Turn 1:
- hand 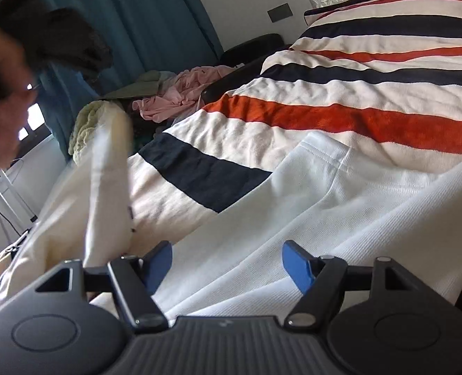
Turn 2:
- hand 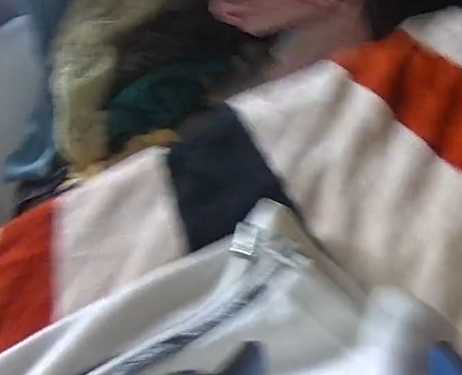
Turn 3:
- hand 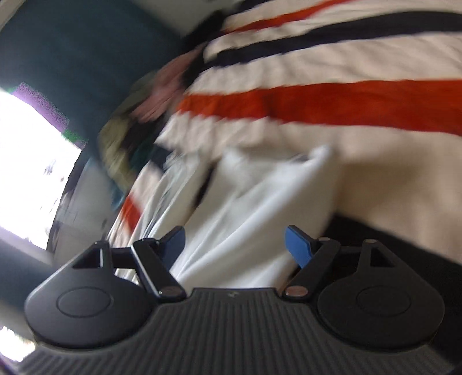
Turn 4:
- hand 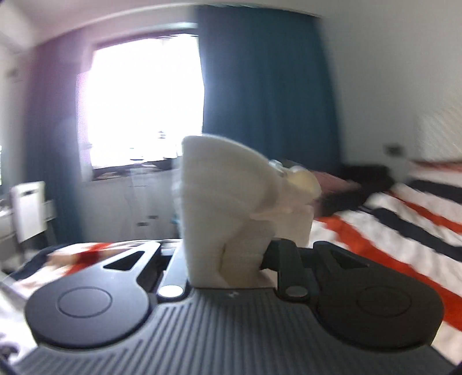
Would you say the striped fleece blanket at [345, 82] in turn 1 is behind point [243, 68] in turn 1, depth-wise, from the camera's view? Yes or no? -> no
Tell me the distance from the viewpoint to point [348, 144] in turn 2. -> about 42 cm
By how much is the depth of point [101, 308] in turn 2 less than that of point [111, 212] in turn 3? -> 133 cm
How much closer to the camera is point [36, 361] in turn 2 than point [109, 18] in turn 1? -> 107 cm
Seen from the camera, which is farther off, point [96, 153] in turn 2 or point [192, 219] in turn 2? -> point [96, 153] in turn 2
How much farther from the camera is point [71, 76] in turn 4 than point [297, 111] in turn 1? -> 103 cm
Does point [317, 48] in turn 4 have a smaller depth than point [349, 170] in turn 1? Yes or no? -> no
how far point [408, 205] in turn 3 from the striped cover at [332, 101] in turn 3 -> about 19 cm
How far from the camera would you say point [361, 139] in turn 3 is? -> about 22 cm
